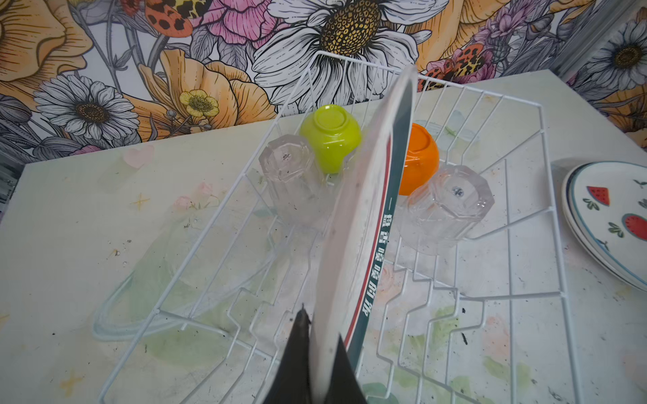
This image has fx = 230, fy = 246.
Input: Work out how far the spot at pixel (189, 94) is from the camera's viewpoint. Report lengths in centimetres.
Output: 39.6
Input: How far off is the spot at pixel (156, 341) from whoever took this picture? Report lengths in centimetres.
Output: 27.6
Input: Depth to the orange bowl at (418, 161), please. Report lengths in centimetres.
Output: 31.1
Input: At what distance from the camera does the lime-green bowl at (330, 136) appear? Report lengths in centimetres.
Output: 33.2
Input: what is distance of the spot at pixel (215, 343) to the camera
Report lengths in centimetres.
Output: 27.5
